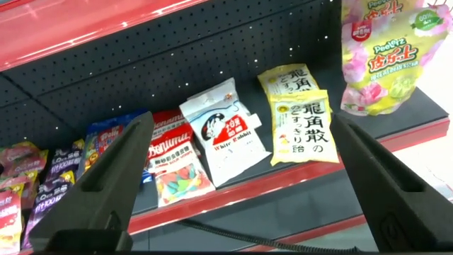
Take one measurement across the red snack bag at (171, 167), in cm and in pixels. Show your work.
True span ≈ 10.2 cm
Opposite edges: (154, 174), (198, 157)
Apparent span = √((198 - 154)² + (174 - 157)²) = 47 px
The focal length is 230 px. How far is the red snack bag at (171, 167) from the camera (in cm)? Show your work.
Depth = focal length × true span / apparent span = 230 × 10.2 / 47 = 49.9 cm
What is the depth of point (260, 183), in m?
0.484
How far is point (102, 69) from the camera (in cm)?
53.5
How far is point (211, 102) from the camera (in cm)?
55.7
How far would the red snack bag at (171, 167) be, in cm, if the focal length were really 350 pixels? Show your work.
Depth = focal length × true span / apparent span = 350 × 10.2 / 47 = 76.0 cm
